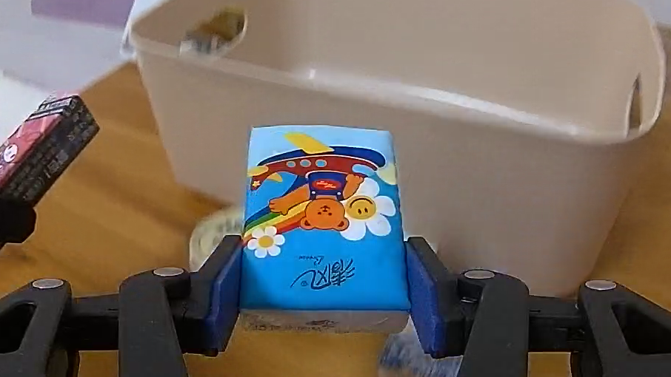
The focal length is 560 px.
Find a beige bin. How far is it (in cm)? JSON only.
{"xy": [516, 89], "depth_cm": 41.0}
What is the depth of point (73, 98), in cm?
22.9
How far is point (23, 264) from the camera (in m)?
0.31
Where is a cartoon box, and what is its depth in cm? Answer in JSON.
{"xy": [323, 230], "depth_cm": 13.8}
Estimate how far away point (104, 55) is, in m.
0.89
